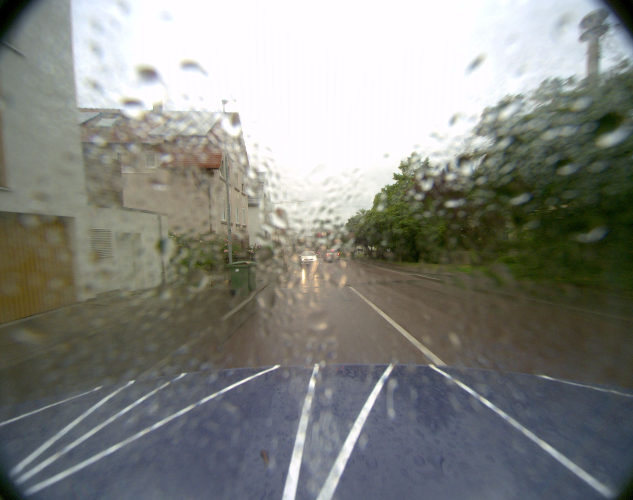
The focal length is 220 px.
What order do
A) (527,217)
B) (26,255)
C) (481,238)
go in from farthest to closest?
(481,238), (527,217), (26,255)

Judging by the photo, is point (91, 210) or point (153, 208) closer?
point (91, 210)

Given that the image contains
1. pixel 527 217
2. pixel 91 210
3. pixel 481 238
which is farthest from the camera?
pixel 481 238

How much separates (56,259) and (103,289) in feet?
5.45

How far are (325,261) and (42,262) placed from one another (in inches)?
918

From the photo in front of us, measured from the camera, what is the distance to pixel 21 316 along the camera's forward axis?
4800 mm

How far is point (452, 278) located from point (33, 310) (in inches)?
542

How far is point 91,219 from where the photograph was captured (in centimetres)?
651

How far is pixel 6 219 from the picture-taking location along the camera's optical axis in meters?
4.44

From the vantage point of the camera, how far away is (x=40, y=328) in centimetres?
469

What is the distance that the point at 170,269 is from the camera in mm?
9879

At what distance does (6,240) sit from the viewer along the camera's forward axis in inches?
181

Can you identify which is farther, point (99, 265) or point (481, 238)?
point (481, 238)

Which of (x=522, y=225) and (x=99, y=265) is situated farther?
(x=522, y=225)

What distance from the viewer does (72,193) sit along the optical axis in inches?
224

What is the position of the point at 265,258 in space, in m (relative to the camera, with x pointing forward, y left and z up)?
(20.01, 4.72, -0.50)

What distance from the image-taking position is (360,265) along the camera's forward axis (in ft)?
69.7

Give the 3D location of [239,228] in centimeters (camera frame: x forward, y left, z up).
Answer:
(1885, 666, 203)

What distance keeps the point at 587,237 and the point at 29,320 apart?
15.4m

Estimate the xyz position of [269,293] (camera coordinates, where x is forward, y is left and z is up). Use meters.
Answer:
(8.81, 1.91, -1.62)

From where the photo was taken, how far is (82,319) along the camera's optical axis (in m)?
5.33

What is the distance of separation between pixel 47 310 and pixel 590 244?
16.4 meters

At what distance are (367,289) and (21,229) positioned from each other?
32.0 ft
